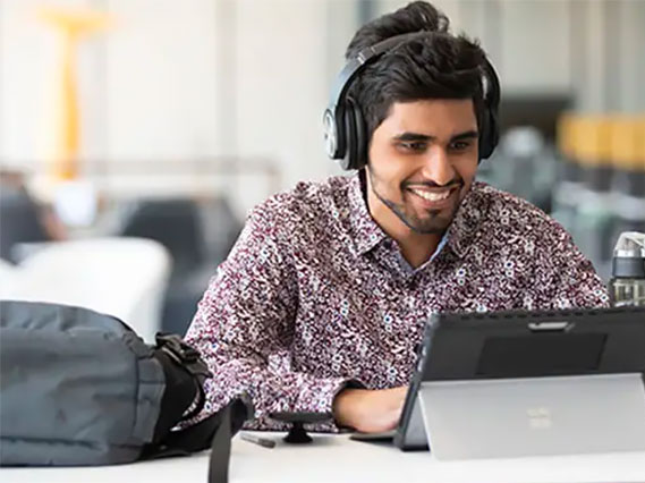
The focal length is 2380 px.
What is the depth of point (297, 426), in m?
2.86
